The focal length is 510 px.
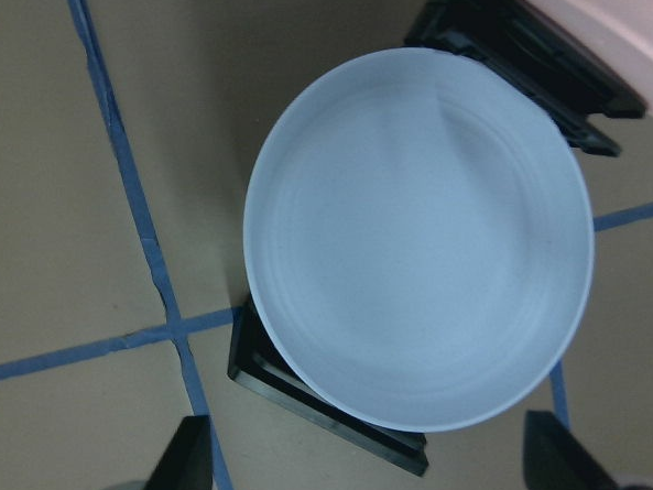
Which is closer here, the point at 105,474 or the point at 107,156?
the point at 107,156

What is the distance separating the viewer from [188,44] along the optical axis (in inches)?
11.32

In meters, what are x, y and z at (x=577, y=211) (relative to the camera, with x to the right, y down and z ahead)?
(0.144, -0.019, 0.293)

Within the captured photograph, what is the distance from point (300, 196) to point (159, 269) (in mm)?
102

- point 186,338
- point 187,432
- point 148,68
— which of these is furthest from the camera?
point 186,338

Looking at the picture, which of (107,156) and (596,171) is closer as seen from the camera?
(107,156)

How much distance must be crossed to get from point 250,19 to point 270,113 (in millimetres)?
53

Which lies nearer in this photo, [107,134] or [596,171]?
[107,134]

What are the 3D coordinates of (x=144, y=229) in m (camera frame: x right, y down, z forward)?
(-0.108, -0.009, 0.303)

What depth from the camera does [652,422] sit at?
14.95 inches

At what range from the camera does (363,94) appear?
0.268 meters

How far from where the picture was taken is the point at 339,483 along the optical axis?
1.164 feet

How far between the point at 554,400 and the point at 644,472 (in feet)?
0.339

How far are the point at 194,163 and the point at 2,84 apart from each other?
11.0 centimetres

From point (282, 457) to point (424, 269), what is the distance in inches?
6.41

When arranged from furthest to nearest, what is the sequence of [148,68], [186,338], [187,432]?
[186,338] → [148,68] → [187,432]

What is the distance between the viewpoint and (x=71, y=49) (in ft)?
0.918

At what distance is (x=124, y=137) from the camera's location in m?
0.292

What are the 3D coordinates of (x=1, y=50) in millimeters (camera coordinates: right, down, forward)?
(-176, -106, 275)

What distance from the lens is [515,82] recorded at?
258mm

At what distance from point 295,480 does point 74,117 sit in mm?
270

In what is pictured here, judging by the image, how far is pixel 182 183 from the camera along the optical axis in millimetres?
301

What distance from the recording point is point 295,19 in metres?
0.292
